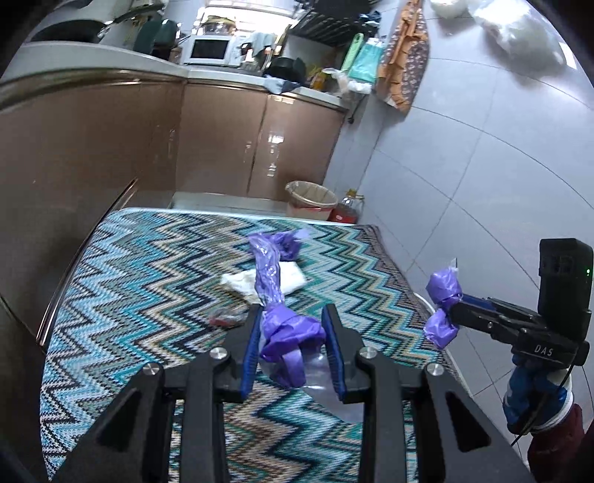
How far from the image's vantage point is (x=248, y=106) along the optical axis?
100.1cm

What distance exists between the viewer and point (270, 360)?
99 millimetres

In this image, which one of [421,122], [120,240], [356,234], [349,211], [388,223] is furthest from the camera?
[349,211]

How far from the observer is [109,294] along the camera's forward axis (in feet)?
0.736

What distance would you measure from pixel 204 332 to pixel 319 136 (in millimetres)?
1243

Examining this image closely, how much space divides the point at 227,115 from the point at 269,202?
602mm

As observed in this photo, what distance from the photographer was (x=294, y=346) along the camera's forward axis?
0.094 m

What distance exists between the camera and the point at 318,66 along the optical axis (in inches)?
52.65

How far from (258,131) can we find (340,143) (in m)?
0.469

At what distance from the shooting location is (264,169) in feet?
4.155

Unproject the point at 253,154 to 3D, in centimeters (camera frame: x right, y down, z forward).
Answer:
(-23.1, -53.6, 118.9)

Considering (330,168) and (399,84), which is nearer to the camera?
(399,84)

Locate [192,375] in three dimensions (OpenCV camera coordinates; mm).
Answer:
(-34, 42, 63)

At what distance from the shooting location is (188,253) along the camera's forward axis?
1.075 feet

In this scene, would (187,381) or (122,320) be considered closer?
(187,381)

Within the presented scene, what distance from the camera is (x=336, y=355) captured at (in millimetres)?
81

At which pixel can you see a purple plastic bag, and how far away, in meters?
(286, 331), 0.097 meters

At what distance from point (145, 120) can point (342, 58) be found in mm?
1365
